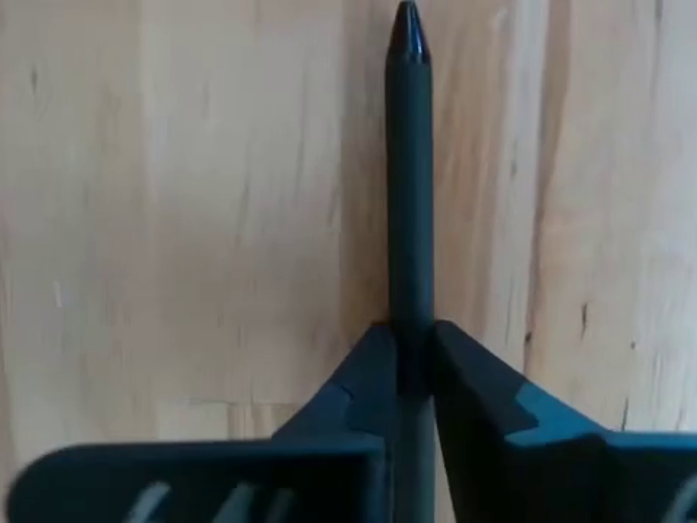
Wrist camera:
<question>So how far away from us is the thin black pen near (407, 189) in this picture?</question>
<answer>93 mm</answer>
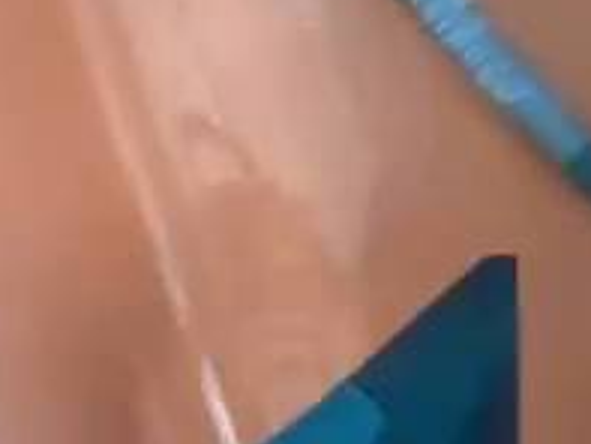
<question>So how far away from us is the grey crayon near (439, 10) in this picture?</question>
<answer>153 mm</answer>
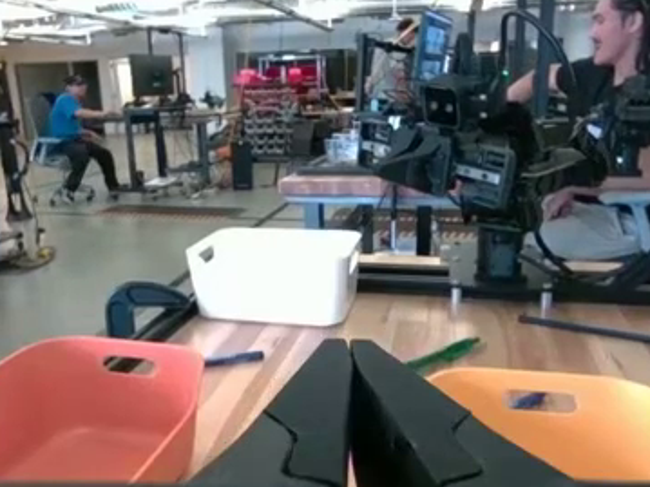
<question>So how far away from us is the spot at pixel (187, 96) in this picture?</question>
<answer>5371 mm</answer>
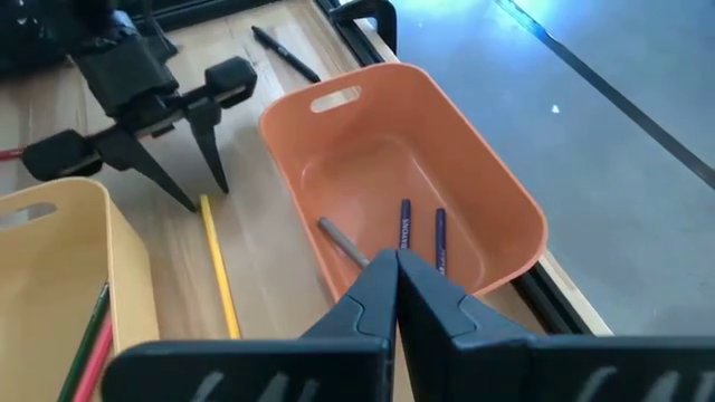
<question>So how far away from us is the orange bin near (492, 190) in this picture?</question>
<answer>267 mm</answer>
